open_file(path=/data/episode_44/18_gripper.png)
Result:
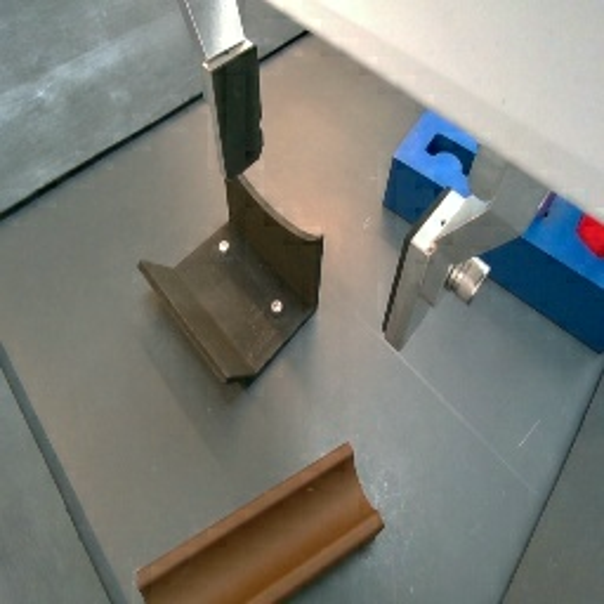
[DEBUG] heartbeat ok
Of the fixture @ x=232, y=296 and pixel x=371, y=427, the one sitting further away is the fixture @ x=232, y=296.
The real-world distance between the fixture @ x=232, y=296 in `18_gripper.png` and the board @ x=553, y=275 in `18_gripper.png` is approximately 29 cm.
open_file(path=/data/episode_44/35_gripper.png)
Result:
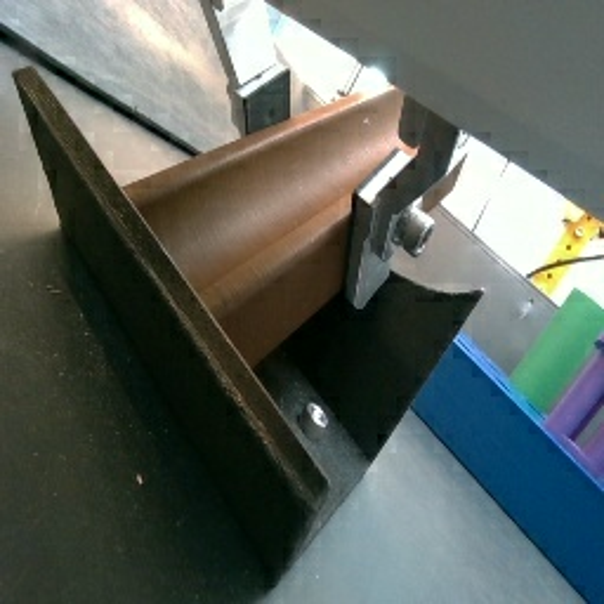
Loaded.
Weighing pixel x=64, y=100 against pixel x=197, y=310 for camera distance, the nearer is pixel x=197, y=310.
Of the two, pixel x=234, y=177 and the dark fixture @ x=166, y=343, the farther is pixel x=234, y=177.
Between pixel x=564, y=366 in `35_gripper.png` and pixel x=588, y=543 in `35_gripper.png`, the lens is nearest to pixel x=588, y=543 in `35_gripper.png`.
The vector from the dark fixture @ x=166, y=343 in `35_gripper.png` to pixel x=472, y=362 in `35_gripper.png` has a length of 24 cm.
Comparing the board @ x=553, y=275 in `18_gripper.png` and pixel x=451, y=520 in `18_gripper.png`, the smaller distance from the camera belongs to pixel x=451, y=520 in `18_gripper.png`.
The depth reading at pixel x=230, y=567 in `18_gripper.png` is 23 cm.
